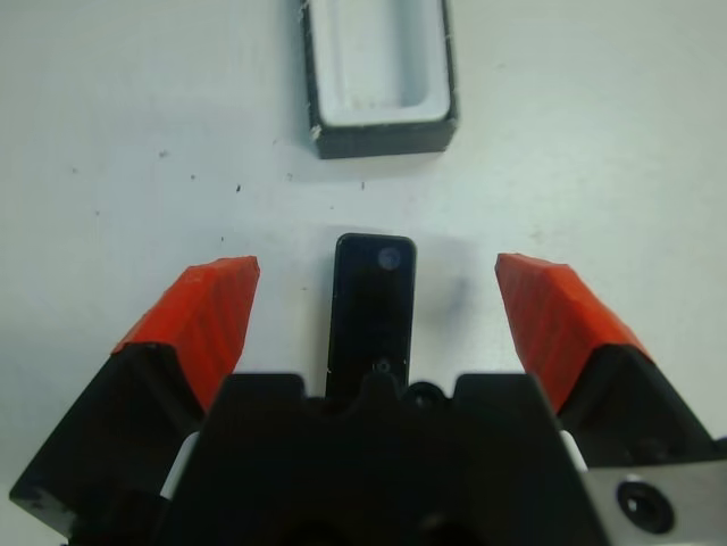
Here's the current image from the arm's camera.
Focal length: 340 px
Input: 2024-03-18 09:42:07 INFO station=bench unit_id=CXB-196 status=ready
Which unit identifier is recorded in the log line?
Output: CXB-196
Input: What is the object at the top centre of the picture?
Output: A dark-sided open box with a white interior
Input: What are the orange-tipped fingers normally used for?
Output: Grasping and holding objects
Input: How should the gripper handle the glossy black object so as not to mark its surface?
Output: It should close the fingers gently on the object's two long sides and avoid scraping the glossy face.
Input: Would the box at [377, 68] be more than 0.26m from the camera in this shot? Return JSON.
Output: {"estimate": false}
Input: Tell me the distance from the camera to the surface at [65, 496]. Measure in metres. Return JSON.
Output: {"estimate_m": 0.051}
